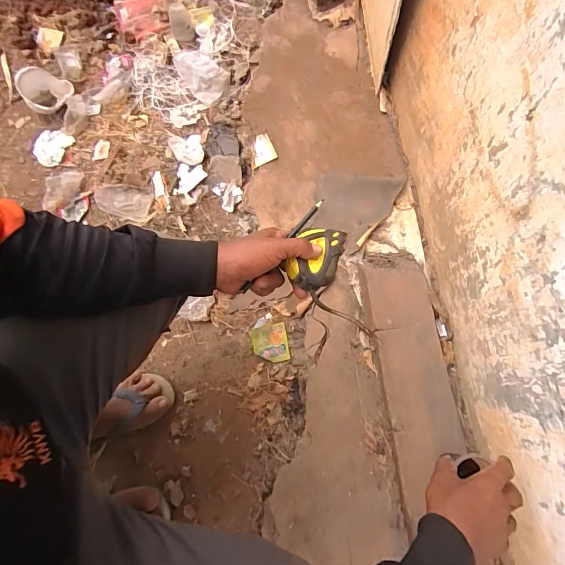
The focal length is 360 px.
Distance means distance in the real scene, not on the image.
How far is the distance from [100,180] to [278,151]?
50.0 centimetres

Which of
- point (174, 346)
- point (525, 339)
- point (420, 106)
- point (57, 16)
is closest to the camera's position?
point (525, 339)

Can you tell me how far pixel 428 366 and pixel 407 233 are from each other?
28.7 centimetres

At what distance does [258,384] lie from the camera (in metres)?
0.776

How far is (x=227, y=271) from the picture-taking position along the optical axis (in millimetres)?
411

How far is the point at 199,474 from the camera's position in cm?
74.2

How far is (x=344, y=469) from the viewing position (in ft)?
2.232

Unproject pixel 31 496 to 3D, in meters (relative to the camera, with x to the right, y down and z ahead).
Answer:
(-0.279, 0.238, 0.431)

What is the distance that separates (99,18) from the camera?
119.2 cm

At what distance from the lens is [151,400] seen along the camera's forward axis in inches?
29.98

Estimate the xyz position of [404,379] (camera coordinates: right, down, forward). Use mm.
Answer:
(221, 172, 652)

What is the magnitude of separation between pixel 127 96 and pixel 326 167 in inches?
26.31

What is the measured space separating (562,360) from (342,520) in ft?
1.549

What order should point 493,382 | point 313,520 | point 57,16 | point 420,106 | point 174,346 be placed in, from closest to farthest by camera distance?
point 493,382
point 313,520
point 420,106
point 174,346
point 57,16

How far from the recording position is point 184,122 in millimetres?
1034

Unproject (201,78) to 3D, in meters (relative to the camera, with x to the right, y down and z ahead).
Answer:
(-0.238, -0.605, 1.047)

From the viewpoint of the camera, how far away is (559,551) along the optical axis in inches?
17.82

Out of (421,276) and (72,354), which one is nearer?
(72,354)

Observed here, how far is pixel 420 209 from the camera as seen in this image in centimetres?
77.7

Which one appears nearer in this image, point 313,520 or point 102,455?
point 313,520

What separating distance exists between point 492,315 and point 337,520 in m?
0.449

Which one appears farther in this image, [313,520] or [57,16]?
[57,16]

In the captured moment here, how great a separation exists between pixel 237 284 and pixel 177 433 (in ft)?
1.543
